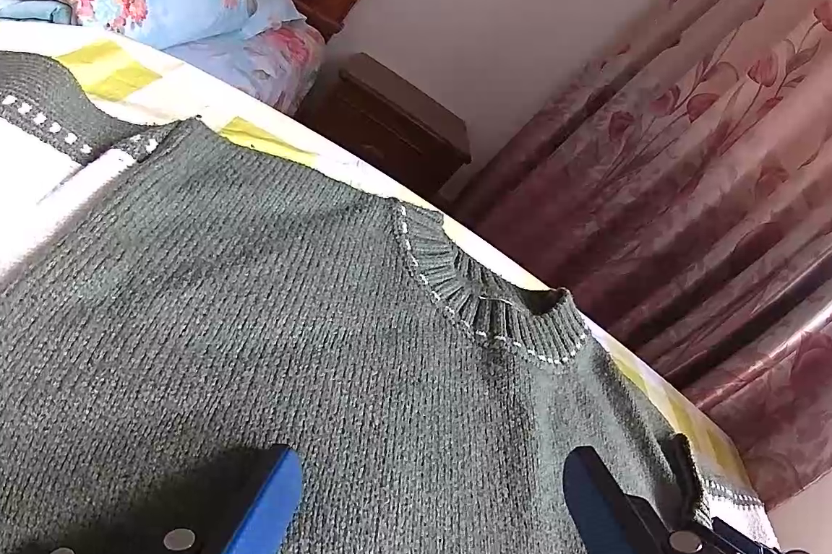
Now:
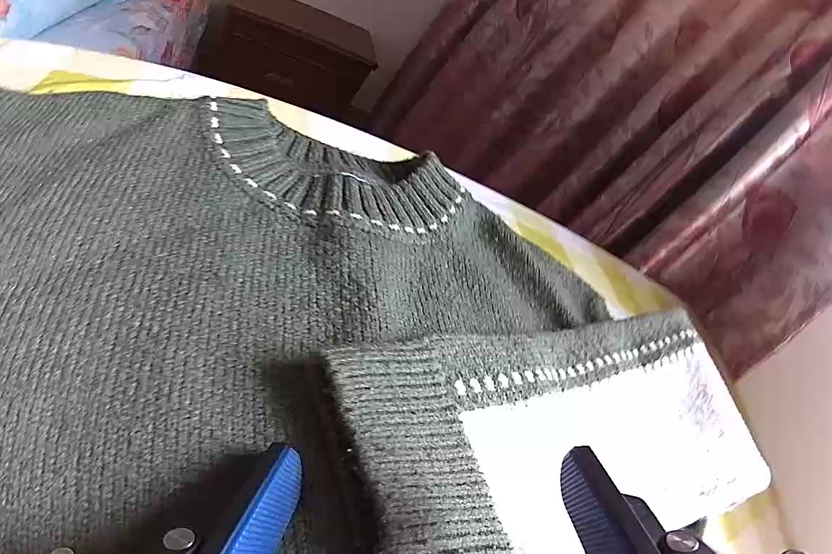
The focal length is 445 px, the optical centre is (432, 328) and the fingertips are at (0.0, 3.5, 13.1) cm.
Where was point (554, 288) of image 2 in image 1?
[644, 423]
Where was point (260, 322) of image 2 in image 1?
[453, 428]
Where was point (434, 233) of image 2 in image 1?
[566, 365]
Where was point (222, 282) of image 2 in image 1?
[424, 388]
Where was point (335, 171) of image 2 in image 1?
[496, 296]
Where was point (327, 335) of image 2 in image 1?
[499, 446]
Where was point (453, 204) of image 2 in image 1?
[579, 339]
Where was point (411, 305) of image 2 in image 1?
[550, 428]
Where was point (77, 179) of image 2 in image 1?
[293, 254]
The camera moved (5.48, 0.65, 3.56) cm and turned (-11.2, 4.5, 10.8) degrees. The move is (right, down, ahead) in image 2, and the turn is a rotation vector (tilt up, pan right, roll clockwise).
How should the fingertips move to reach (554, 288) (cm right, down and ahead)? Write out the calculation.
Same point in image 1: (644, 423)
Lens distortion: too large to triangulate
Depth ≈ 25.1 cm
Right of the camera ≈ 7.1 cm
Down from the camera ≈ -2.3 cm
Offset = (right, down, depth) − fingertips = (7.1, -2.3, 25.1) − (0.0, 3.5, 13.1) = (7.1, -5.8, 12.0) cm
Would the fingertips close on that exact spot? no
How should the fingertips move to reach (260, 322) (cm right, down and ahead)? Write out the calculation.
Same point in image 1: (453, 428)
Lens distortion: small
Corrected for the turn = (453, 428) rotated by (11.2, -4.5, -10.8) degrees = (428, 337)
Disparity in x = 428 − 260 = 168 px
Pixels from centre = 428 − 432 = -4 px
Depth = (focal length × move right − pixels from centre × move ahead) / disparity = (445 × 5.48 − (-4) × 3.56) / 168 = (2438.6 − (-14.24)) / 168 = 2452.84 / 168 = 14.6 cm
Right of the camera ≈ -6.0 cm
Down from the camera ≈ -0.2 cm
Offset = (right, down, depth) − fingertips = (-6.0, -0.2, 14.6) − (0.0, 3.5, 13.1) = (-6.0, -3.7, 1.5) cm
Would the fingertips close on that exact spot? no
